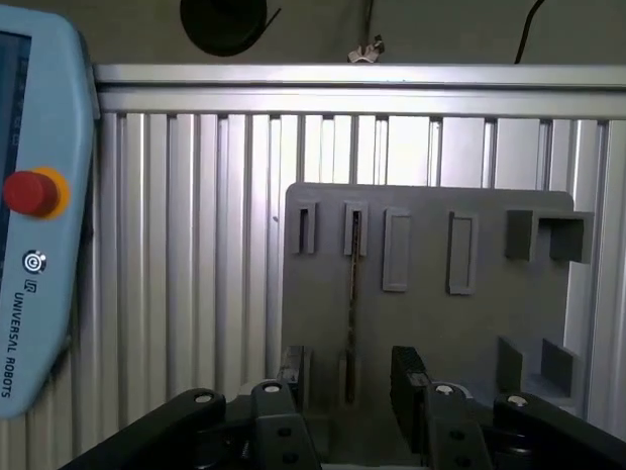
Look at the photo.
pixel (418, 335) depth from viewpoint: 293 millimeters
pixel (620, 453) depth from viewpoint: 83 millimeters
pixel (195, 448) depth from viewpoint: 99 millimeters
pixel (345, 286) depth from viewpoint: 294 millimeters
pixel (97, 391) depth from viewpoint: 319 millimeters
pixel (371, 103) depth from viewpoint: 293 millimeters
